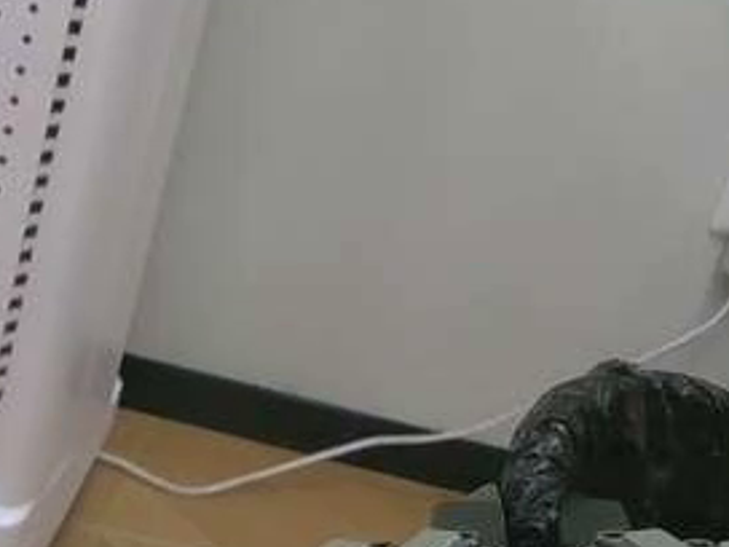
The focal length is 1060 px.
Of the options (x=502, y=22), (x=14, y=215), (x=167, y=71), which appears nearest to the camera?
(x=14, y=215)

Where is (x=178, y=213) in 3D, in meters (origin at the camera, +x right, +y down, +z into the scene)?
(-0.183, -0.060, 1.080)

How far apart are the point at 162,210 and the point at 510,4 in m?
0.400

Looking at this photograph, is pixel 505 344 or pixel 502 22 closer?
pixel 502 22

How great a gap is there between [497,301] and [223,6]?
39.9 cm

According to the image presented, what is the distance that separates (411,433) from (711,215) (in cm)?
39.3

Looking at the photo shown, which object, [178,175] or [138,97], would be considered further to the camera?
[178,175]

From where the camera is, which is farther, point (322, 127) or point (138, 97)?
point (322, 127)

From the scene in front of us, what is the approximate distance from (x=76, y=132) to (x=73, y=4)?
6.6 centimetres

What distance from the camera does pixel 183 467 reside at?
41.07 inches

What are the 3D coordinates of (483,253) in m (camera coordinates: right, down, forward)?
(0.124, -0.021, 1.087)

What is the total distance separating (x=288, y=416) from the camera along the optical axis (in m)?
1.130

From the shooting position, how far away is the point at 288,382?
3.705 feet

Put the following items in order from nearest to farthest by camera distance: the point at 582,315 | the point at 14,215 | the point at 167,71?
1. the point at 14,215
2. the point at 167,71
3. the point at 582,315

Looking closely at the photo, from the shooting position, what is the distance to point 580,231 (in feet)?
3.540

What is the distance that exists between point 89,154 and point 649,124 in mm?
640

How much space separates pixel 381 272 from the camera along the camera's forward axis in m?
1.095

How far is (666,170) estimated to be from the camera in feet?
3.476

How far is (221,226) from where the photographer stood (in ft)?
3.558

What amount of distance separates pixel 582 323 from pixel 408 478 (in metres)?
0.252

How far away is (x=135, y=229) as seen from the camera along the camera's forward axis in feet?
2.574

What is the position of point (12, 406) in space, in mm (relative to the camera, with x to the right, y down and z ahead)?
(-197, 75, 618)

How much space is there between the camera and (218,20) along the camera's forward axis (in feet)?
3.363
